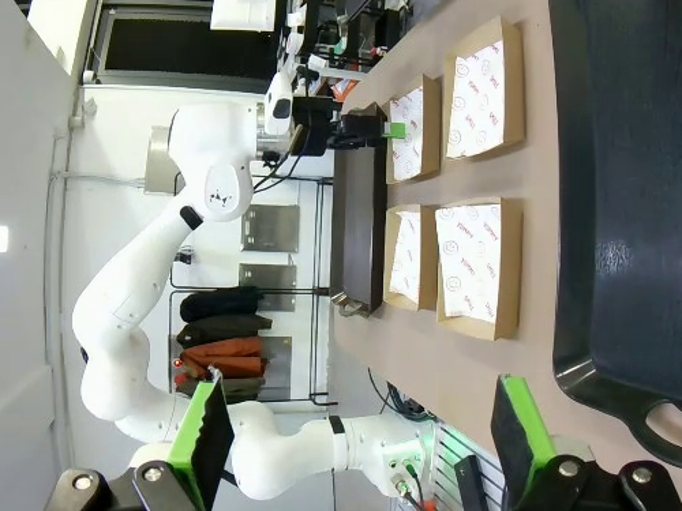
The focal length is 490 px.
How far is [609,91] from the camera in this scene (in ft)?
1.144

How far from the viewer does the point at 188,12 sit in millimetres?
4123

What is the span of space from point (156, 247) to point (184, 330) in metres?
3.218

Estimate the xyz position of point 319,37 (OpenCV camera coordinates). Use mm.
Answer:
(-143, -1438, 3049)

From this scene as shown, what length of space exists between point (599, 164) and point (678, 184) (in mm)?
85

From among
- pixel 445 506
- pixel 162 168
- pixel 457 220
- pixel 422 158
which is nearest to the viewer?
pixel 457 220

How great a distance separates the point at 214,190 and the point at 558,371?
518 millimetres

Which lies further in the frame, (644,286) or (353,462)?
(353,462)

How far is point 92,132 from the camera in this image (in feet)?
12.588

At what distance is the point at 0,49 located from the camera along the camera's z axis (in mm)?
2247

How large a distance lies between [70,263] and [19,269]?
0.868 meters

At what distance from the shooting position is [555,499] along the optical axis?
82 mm

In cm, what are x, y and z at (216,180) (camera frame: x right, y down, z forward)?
(-17.9, -10.7, 68.9)

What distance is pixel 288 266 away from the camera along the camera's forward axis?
4.285 m

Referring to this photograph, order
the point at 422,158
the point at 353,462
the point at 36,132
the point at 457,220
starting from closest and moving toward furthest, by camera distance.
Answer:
the point at 457,220, the point at 422,158, the point at 353,462, the point at 36,132

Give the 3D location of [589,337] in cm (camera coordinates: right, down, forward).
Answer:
(20.4, 6.8, 36.8)

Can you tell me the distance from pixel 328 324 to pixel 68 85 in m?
3.105

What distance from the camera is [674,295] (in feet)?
0.945

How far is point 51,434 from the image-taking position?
3313 mm

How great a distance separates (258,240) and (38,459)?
2.576 m

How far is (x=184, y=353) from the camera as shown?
3.698 metres

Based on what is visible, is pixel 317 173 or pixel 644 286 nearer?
pixel 644 286

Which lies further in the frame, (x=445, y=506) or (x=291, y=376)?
(x=291, y=376)
